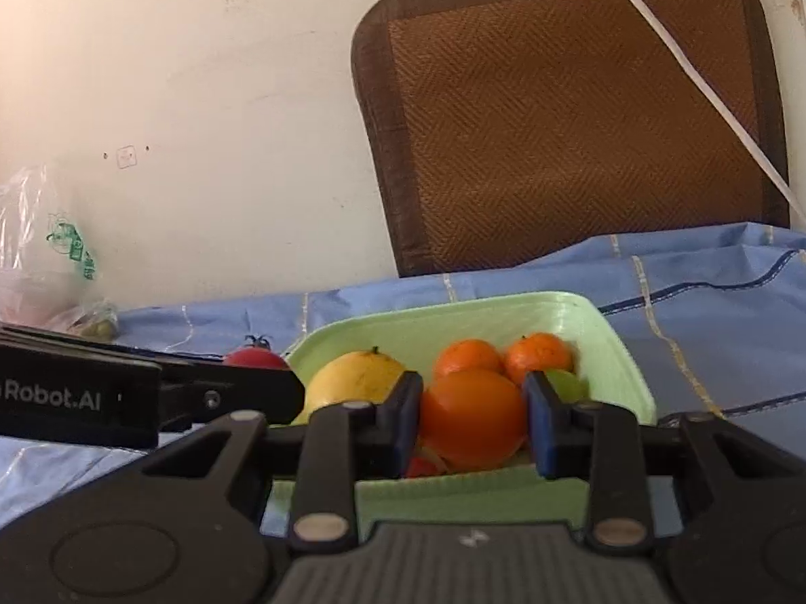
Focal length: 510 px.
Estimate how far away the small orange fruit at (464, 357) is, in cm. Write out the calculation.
Actual size ≈ 3.6 cm
Endpoints: (436, 360), (499, 354)
Size in pixels = √((499 - 436)² + (360 - 354)²) = 63 px
Distance from the camera = focal length × actual size / size in pixels = 510 × 3.6 / 63 = 29.1 cm
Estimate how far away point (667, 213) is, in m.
0.44
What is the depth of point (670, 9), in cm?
38.1
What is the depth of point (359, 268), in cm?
50.9
